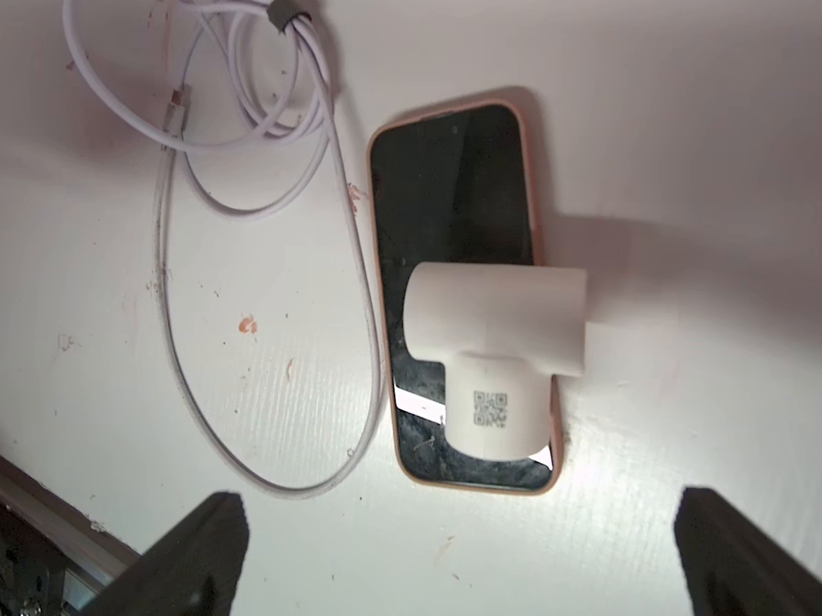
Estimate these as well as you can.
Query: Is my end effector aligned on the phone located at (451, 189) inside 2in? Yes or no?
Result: Yes.
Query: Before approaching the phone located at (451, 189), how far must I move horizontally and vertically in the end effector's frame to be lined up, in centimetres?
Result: Left 0.3cm, up 2.4cm.
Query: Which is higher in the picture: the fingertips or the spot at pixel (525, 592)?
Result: The fingertips.
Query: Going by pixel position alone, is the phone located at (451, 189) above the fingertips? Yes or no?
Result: Yes.
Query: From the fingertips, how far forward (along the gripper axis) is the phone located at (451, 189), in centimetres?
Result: 12.7cm.
